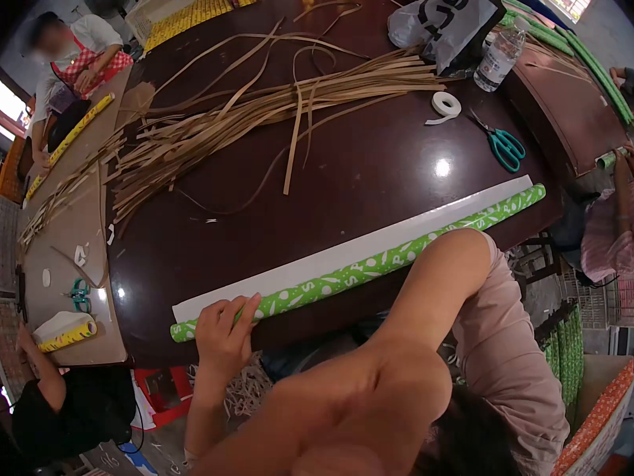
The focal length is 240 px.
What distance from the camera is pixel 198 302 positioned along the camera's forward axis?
1.084 ft

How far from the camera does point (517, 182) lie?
338mm

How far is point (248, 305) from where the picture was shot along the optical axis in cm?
29.8

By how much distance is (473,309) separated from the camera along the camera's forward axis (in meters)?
0.195

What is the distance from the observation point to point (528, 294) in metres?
0.961

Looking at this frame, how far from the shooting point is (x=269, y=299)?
309mm

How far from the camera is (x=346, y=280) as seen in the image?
0.305 metres

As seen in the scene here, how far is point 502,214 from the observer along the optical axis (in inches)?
12.05
